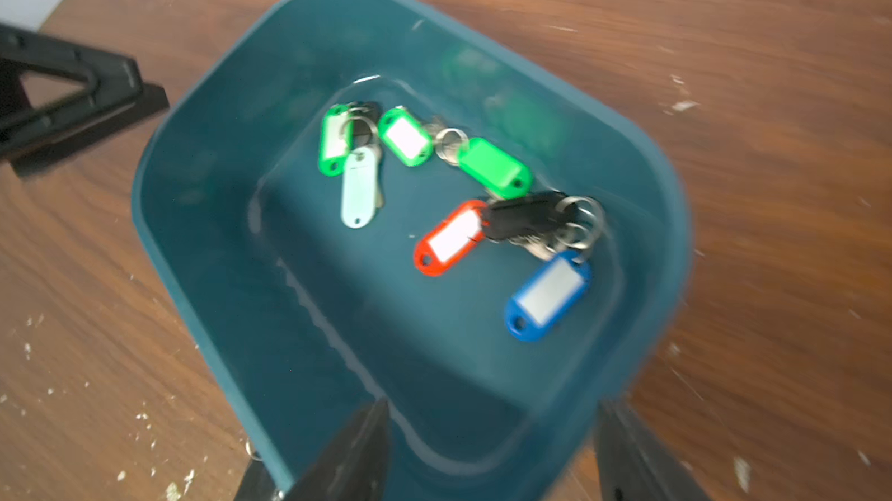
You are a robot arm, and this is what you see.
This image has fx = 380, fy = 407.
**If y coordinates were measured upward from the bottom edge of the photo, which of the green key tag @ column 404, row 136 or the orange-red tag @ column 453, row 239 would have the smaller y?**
the orange-red tag

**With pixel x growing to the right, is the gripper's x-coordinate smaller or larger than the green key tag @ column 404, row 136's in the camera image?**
larger

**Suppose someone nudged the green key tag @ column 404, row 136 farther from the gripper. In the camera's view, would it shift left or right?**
left

